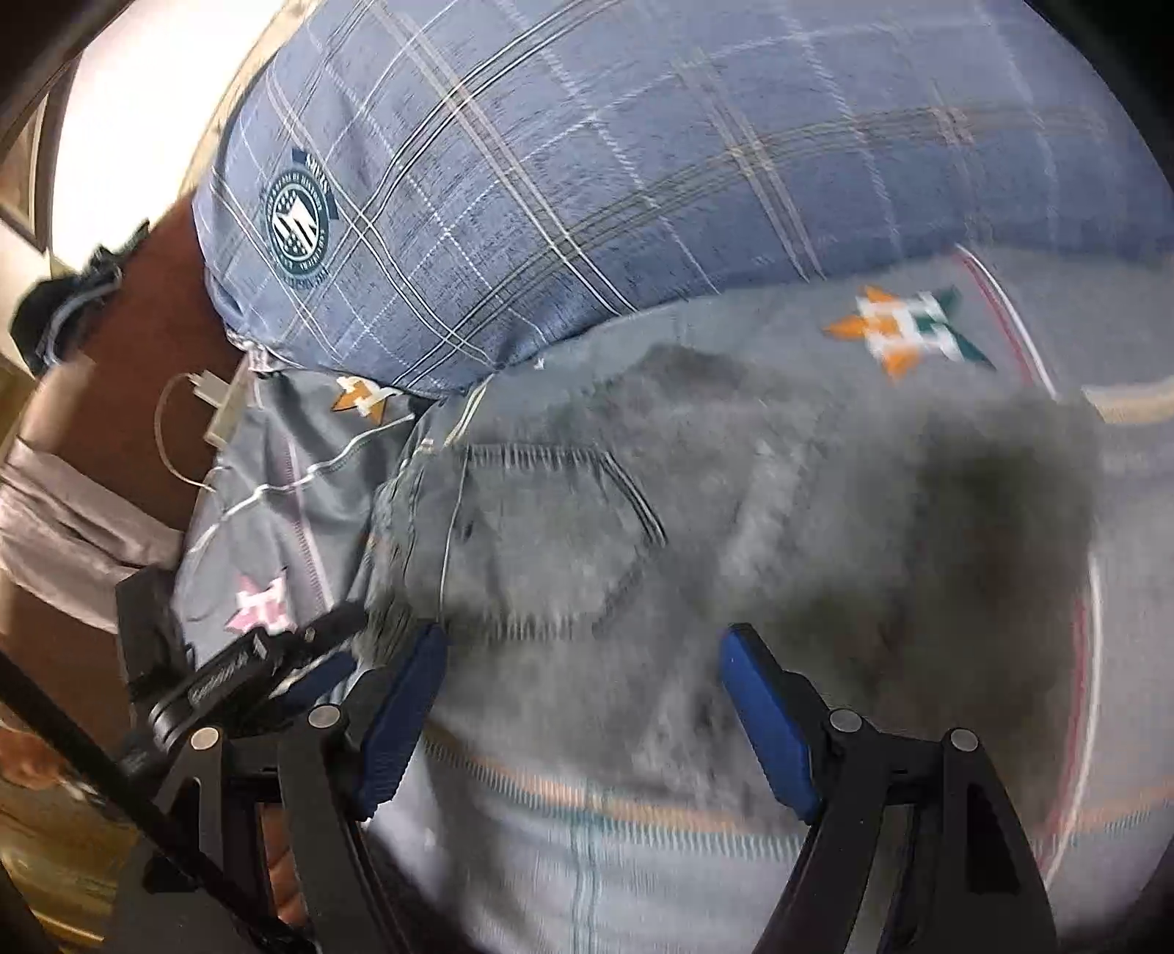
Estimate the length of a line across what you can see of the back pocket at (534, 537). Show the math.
Real span ≈ 11.0 cm
Endpoints: (534, 445), (534, 638)
Apparent span = 638 - 445 = 193 px
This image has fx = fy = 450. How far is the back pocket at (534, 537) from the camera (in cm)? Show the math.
Distance = focal length * real span / apparent span = 450 * 11.0 / 193 = 25.6 cm
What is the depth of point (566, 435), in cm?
25.7
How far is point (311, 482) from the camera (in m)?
0.437
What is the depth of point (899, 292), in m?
0.224
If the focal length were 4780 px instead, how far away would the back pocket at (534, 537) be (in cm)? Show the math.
Distance = focal length * real span / apparent span = 4780 * 11.0 / 193 = 272.4 cm
